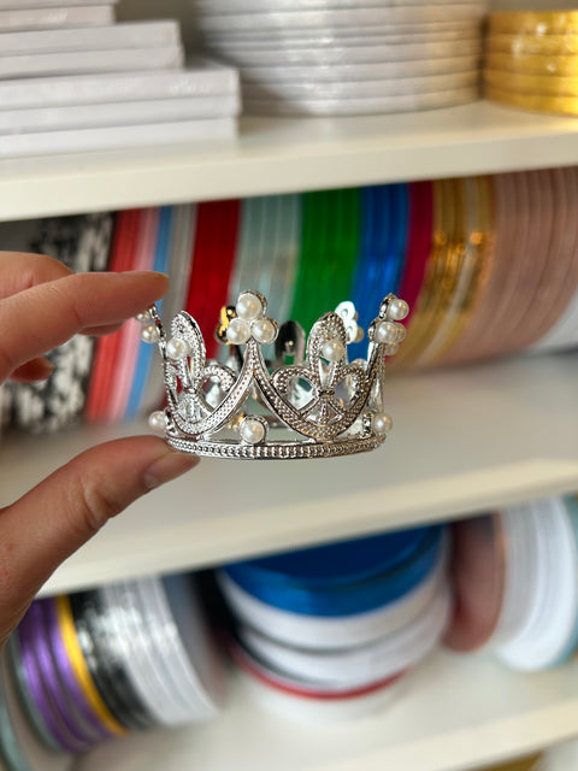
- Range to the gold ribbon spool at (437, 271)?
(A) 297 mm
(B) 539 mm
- (B)
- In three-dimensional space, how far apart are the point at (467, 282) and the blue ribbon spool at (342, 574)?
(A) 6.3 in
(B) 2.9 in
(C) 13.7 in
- (A)
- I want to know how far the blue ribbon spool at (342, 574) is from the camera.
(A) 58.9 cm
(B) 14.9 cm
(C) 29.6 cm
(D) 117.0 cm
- (A)
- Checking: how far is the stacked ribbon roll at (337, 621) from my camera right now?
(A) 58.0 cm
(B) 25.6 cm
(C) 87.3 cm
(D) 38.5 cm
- (A)
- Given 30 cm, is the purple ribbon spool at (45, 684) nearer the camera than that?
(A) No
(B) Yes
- (A)
